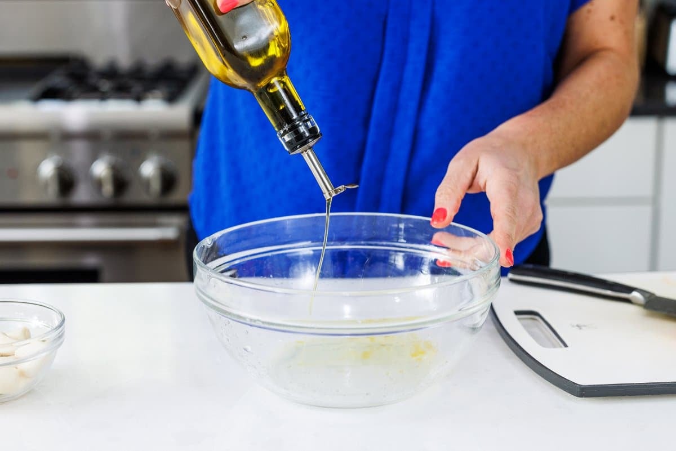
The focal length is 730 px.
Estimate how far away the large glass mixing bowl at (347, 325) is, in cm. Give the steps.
Opposite edges: (194, 286), (499, 286)
Actual size ≈ 25.4 cm
Size in the image = 499 − 194 = 305 px
Depth = focal length × actual size ÷ size in the image = 730 × 25.4 ÷ 305 = 60.8 cm
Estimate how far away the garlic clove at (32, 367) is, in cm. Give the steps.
Opposite edges: (19, 372), (52, 360)
Actual size ≈ 3.0 cm
Size in the image = √((52 − 19)² + (372 − 360)²) = 35 px
Depth = focal length × actual size ÷ size in the image = 730 × 3.0 ÷ 35 = 62.6 cm
